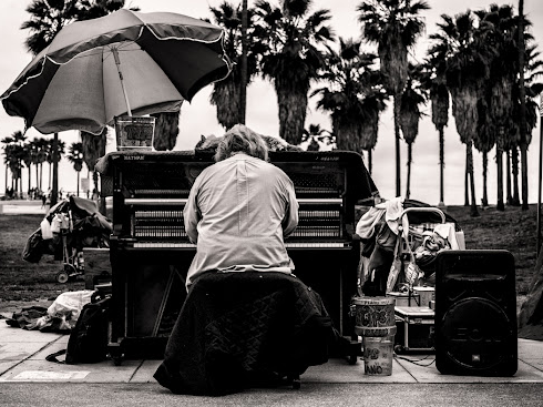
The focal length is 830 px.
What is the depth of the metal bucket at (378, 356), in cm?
603.5
